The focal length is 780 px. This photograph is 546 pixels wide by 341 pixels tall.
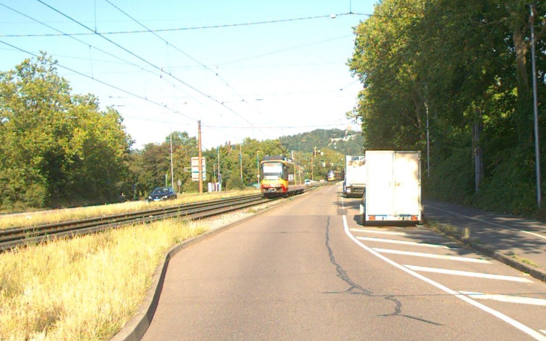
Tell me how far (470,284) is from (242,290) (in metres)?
3.43

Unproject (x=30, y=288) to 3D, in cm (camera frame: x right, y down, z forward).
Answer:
(-261, 122, 866)

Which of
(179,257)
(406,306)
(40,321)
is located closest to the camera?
(40,321)

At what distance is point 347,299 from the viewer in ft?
34.1

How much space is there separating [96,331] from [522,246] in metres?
11.3

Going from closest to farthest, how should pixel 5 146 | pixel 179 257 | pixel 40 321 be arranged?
pixel 40 321, pixel 179 257, pixel 5 146

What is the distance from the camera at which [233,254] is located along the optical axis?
16.9m

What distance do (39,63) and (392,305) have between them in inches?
2808

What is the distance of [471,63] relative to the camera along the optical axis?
119 feet

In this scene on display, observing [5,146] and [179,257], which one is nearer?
[179,257]

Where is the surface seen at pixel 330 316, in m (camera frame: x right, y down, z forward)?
(0.65, 1.59, 8.88)

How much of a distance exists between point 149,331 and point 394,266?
273 inches

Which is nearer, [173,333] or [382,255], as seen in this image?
[173,333]

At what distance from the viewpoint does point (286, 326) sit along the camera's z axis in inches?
329

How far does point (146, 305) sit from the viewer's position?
900 centimetres

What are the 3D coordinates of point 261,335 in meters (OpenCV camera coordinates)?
(-0.11, 1.60, 7.93)

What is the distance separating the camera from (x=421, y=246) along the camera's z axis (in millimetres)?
18740

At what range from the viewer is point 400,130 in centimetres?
6566

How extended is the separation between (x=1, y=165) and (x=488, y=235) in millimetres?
59910

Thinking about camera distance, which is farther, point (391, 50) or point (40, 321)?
point (391, 50)

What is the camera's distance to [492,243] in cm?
1734

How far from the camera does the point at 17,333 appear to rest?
7023 mm

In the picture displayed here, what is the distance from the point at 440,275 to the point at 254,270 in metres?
3.31
